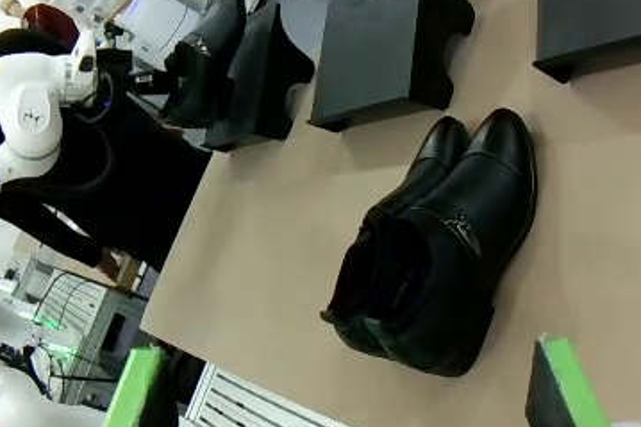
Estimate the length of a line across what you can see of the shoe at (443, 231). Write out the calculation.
Real size ≈ 11.0 cm
Endpoints: (399, 213), (510, 259)
Size in the image = √((510 − 399)² + (259 − 213)²) = 120 px
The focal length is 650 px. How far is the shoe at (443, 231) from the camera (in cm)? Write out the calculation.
Depth = focal length × real size ÷ size in the image = 650 × 11.0 ÷ 120 = 59.6 cm
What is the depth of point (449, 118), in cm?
70.4
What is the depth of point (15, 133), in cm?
92.8
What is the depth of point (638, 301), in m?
0.46
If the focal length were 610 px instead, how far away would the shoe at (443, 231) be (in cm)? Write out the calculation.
Depth = focal length × real size ÷ size in the image = 610 × 11.0 ÷ 120 = 55.9 cm
